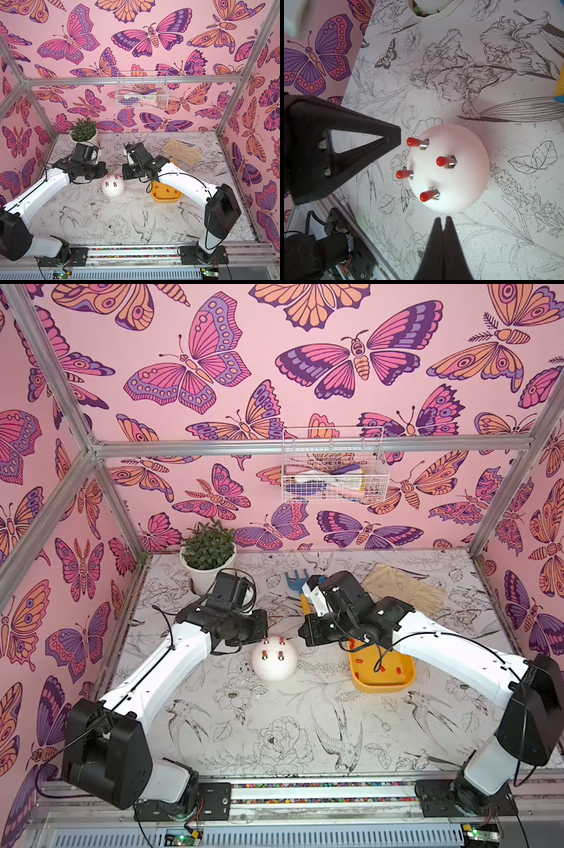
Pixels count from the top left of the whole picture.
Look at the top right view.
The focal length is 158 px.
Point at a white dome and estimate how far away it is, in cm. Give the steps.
Pixel: (459, 174)
Edges: (415, 196), (476, 135)
Span in pixels = sqrt((476 - 415)^2 + (196 - 135)^2) = 86 px
True span ≈ 10.3 cm
Distance = focal length * true span / span in pixels = 158 * 10.3 / 86 = 18.9 cm
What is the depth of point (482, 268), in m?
0.25
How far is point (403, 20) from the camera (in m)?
0.40
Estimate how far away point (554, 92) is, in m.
0.23
